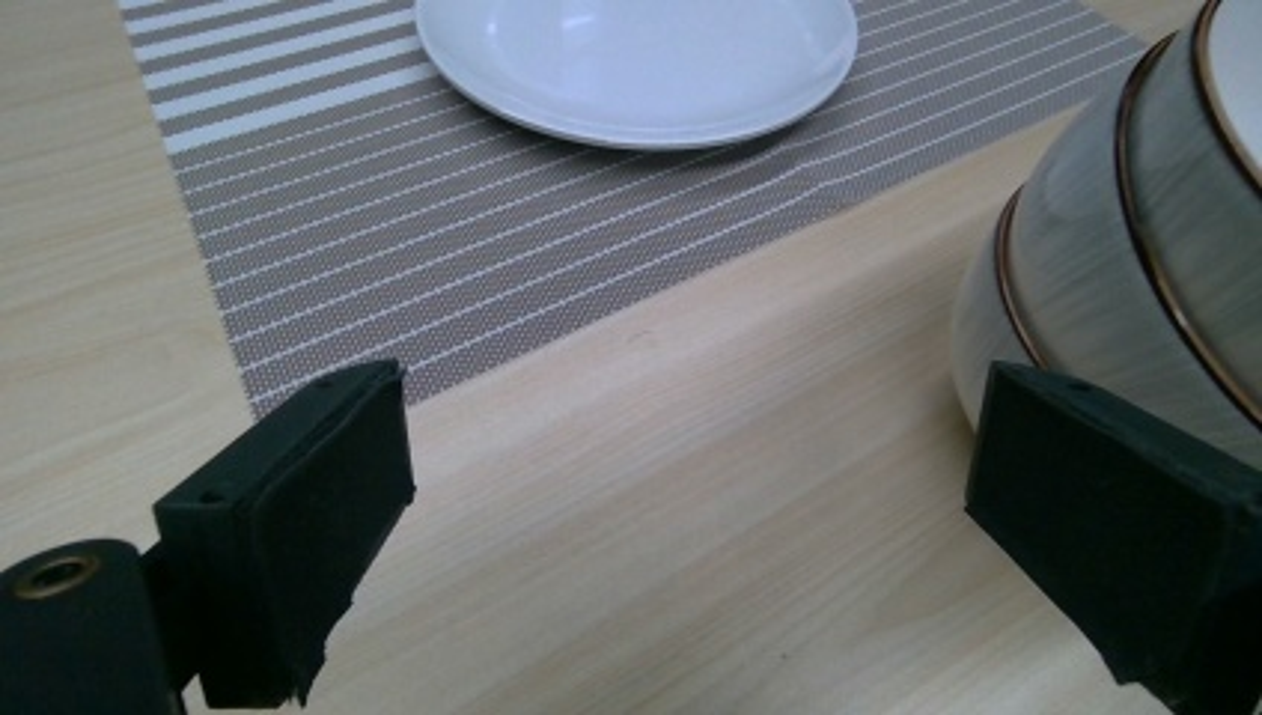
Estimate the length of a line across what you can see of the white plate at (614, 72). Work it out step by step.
Real size ≈ 17.0 cm
Edge pixels: (441, 74), (846, 74)
Apparent size = 846 − 441 = 405 px
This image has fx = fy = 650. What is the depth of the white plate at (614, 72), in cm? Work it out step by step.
Depth = focal length × real size / apparent size = 650 × 17.0 / 405 = 27.3 cm
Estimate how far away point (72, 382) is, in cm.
20.0
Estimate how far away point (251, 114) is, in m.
0.27
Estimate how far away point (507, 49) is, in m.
0.29
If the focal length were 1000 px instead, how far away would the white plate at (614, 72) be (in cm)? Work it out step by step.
Depth = focal length × real size / apparent size = 1000 × 17.0 / 405 = 42.0 cm
